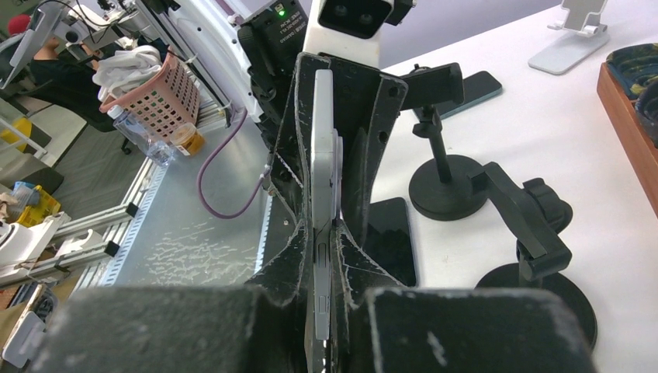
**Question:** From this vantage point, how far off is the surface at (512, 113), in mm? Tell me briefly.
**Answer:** Close to 531 millimetres.

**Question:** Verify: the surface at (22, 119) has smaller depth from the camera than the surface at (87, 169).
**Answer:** No.

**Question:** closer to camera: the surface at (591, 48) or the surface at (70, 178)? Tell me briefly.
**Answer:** the surface at (591, 48)

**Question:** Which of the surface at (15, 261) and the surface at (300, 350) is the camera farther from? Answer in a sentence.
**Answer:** The surface at (15, 261) is further away.

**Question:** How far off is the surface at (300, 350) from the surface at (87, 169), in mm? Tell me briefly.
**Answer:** approx 3982 millimetres

